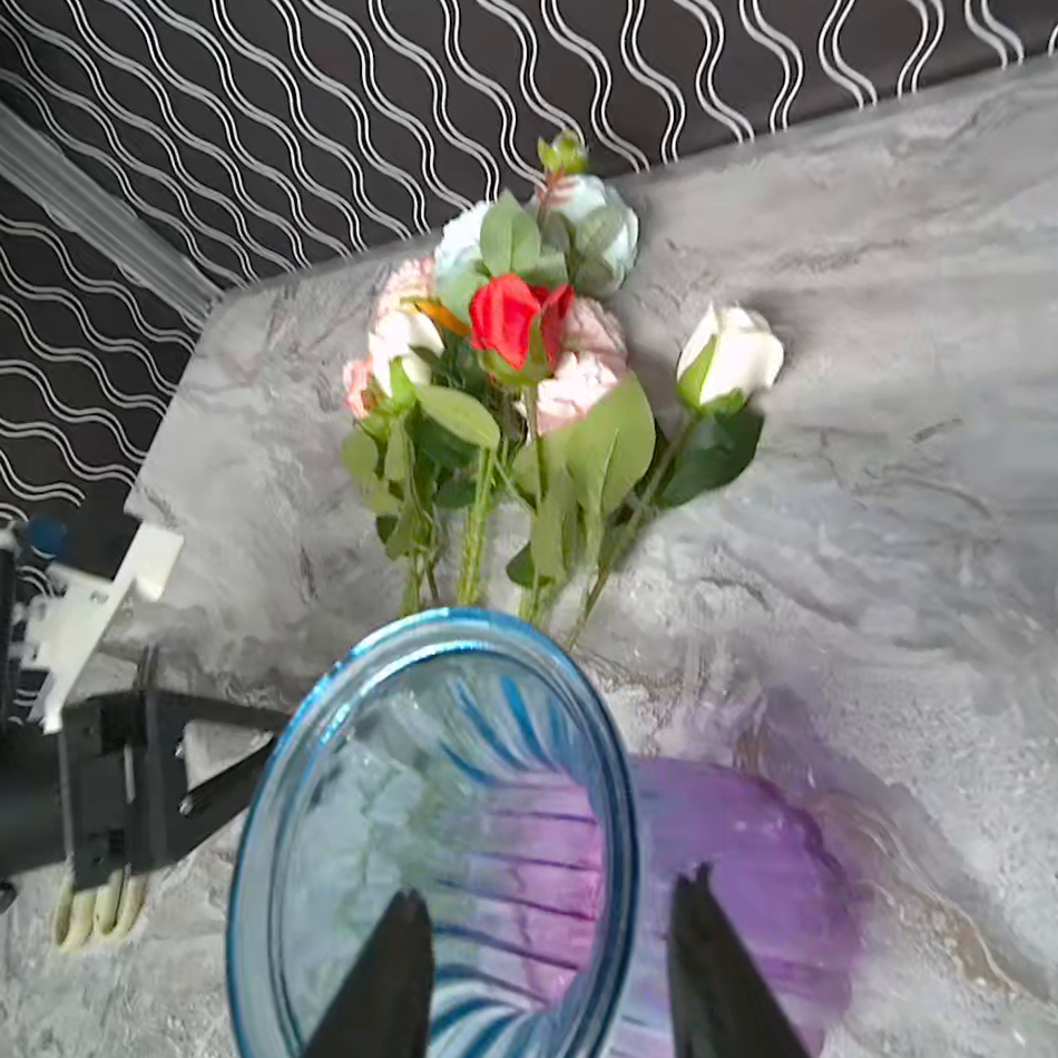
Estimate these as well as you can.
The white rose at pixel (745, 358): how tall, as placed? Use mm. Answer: It's 49 mm tall.
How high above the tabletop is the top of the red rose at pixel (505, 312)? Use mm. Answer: It reaches 104 mm.
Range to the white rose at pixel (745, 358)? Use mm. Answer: Close to 388 mm.
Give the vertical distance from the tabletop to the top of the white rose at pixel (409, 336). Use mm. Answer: Its top is 95 mm up.
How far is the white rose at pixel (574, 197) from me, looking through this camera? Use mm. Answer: 474 mm, roughly.
